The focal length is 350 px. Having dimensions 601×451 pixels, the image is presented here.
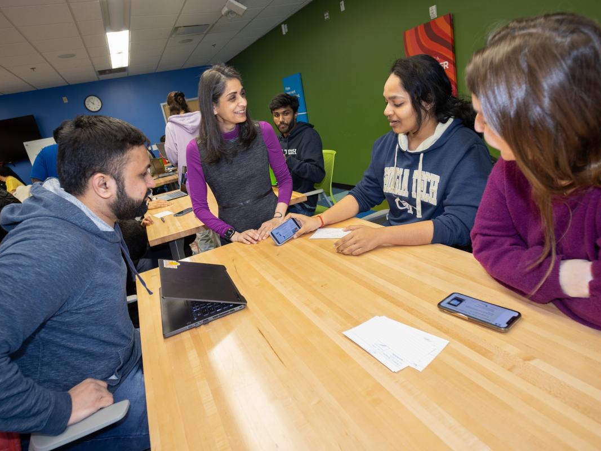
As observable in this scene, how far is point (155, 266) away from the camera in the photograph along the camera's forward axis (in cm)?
255

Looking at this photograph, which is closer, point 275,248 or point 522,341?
point 522,341

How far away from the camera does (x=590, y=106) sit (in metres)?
0.63

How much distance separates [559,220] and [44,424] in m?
1.28

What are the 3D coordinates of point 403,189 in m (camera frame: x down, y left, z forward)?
(-0.17, -0.49, 1.69)

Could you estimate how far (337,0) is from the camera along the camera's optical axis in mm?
4971

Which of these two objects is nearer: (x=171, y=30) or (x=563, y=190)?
(x=563, y=190)

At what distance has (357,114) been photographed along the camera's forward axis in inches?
208

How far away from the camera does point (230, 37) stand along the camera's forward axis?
6.78 m

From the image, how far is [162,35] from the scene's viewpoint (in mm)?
5734

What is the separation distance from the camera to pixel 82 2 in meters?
3.78

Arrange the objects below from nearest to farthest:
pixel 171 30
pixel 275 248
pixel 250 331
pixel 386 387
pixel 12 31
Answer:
pixel 386 387 < pixel 250 331 < pixel 275 248 < pixel 12 31 < pixel 171 30

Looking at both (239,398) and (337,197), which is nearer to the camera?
(239,398)

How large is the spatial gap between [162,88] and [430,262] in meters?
9.70

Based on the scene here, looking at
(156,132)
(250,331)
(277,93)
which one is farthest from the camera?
(156,132)

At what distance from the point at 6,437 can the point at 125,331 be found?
0.36 m

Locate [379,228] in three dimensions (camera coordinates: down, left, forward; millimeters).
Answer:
(10, -311, 1403)

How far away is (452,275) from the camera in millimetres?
1077

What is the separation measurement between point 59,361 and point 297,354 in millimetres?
667

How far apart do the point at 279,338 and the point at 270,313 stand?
0.44ft

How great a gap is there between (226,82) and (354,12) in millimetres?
3813

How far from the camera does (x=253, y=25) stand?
6220 millimetres

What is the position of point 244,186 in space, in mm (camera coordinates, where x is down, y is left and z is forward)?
(-221, 324, 1990)
